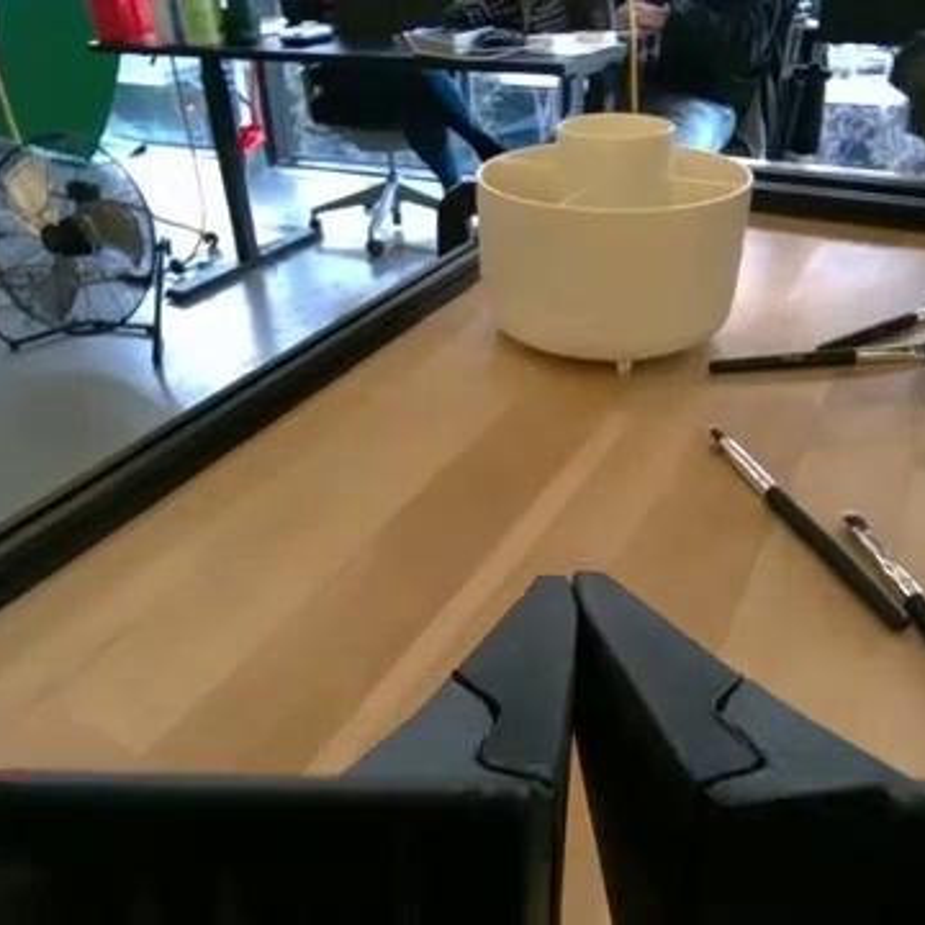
Which of the gripper's sides, left or right, faces the cup from the wrist camera's view?
Right.

If the gripper closed right now aiming at the cup, on which side of the gripper, from the camera's view, would the cup be left behind, left or right?
Right.

